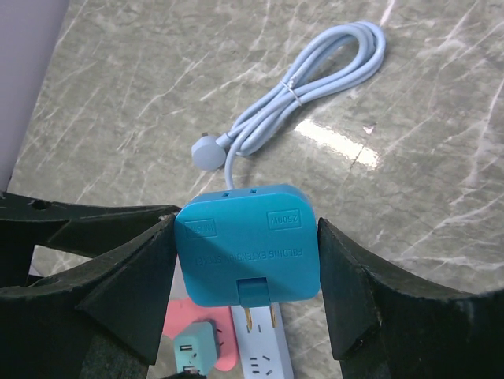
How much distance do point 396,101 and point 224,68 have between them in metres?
0.190

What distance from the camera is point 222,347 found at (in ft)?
1.028

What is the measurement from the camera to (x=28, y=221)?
168mm

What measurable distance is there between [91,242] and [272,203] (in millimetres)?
127

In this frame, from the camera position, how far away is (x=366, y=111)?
0.291m

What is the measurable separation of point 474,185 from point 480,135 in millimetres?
42

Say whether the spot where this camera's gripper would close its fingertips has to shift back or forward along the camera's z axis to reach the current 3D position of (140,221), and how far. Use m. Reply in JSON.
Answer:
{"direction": "forward", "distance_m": 0.037}

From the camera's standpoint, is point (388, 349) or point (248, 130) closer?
point (388, 349)

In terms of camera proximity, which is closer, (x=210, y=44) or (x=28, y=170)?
(x=210, y=44)

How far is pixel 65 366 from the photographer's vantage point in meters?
0.067

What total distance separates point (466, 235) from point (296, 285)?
193 millimetres

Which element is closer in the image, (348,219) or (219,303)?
(219,303)

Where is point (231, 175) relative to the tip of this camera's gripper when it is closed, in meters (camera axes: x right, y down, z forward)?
(-0.024, -0.032, 0.201)

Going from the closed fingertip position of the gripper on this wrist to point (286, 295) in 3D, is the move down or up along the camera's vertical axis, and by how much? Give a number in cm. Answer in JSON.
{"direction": "down", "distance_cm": 3.1}

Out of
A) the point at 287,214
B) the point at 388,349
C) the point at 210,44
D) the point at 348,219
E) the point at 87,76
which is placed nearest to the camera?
the point at 388,349

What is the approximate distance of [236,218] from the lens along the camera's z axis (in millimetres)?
133

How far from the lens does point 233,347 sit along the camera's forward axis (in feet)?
1.020

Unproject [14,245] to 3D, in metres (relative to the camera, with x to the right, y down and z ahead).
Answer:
(-0.140, 0.033, 0.176)

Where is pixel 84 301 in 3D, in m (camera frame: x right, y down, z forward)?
(-0.039, 0.025, 0.068)

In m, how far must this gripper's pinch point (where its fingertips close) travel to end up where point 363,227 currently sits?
0.175

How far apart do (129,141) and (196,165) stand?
11.6 centimetres

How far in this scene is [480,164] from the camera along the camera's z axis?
9.90 inches

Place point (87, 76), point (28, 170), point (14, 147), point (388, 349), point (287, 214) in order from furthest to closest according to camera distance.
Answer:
point (14, 147) > point (28, 170) > point (87, 76) > point (287, 214) > point (388, 349)

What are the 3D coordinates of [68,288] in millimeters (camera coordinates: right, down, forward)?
(-41, 22, 67)

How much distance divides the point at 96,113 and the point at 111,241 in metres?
0.325

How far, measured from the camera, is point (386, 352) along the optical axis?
6.8 centimetres

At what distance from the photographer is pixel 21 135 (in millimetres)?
565
